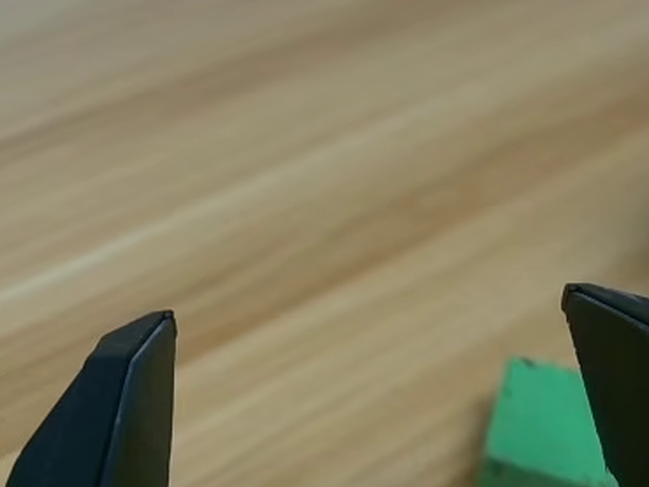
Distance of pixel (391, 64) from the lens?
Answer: 40.8 centimetres
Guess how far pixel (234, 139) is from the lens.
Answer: 36.6 centimetres
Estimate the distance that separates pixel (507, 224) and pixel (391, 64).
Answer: 13.6 centimetres
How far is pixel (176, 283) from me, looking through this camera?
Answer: 29.4 centimetres
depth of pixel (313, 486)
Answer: 22.7 centimetres
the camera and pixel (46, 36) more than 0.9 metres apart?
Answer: no
